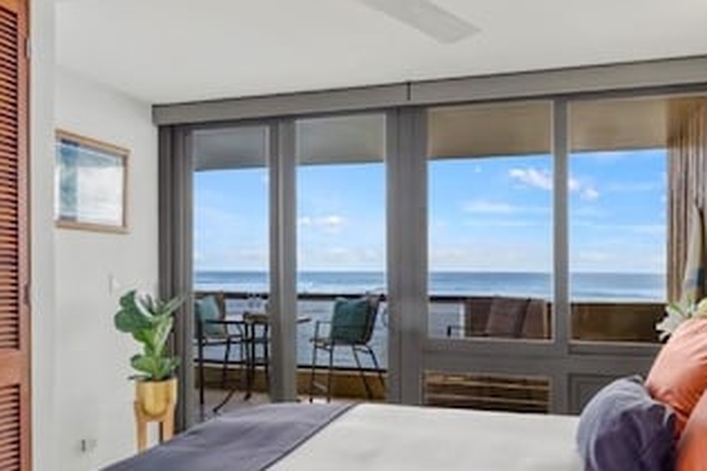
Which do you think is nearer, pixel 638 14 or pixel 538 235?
pixel 638 14

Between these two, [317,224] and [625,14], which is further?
[317,224]

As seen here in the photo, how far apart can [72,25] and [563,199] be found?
283cm

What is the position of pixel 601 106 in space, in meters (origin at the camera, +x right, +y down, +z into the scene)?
(1.49, -0.75, 4.11)

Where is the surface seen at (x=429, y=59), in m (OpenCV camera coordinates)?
(0.42, -0.96, 3.87)

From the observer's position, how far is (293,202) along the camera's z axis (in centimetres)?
471

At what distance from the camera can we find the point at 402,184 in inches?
173

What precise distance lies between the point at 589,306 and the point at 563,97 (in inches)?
50.2

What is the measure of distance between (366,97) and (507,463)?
9.88 ft

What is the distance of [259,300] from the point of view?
481cm

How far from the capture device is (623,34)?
346 cm

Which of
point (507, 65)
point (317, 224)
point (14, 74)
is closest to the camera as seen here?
point (14, 74)

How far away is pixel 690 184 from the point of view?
3.97m

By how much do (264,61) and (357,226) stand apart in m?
1.26

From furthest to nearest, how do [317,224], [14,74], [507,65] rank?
1. [317,224]
2. [507,65]
3. [14,74]

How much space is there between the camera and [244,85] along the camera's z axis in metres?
4.40

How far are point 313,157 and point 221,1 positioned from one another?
178 centimetres

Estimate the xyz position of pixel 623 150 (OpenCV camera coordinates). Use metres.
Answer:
(1.63, -0.49, 4.10)

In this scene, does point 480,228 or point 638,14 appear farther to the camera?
point 480,228

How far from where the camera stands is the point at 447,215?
436cm

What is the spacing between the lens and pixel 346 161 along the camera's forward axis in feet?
15.6

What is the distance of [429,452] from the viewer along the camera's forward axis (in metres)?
1.92

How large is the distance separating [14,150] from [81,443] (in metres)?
1.90
